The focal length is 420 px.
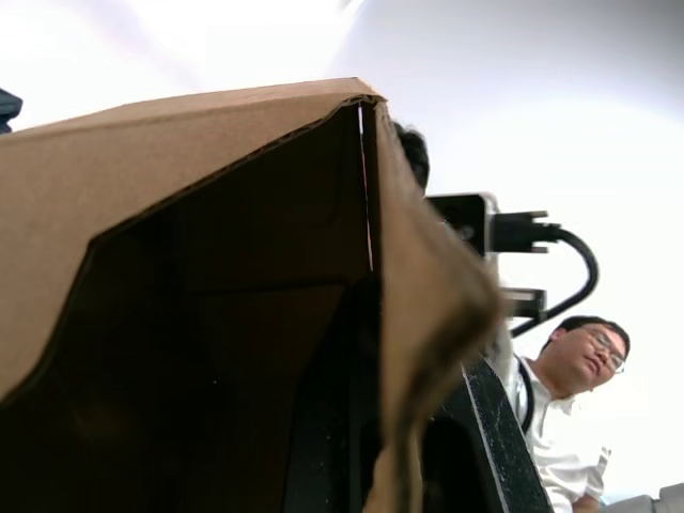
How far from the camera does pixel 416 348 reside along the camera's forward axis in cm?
5.7

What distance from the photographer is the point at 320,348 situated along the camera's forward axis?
72 mm

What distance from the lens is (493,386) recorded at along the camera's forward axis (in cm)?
6.6

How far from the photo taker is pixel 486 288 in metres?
0.052

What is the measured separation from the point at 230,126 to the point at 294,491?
49mm

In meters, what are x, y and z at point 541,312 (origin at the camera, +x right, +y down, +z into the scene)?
(0.092, 0.027, 0.193)

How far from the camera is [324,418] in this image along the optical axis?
6.1 centimetres

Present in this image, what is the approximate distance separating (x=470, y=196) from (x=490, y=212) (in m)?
0.013

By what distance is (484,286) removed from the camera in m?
0.053

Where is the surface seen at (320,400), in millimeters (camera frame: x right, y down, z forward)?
(-3, 22, 63)

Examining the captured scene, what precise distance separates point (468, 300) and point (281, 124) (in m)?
0.034

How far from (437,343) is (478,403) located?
1.7 centimetres

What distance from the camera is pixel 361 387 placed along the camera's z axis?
6.4cm

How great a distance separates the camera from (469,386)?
0.065 m

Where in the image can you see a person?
(577, 364)
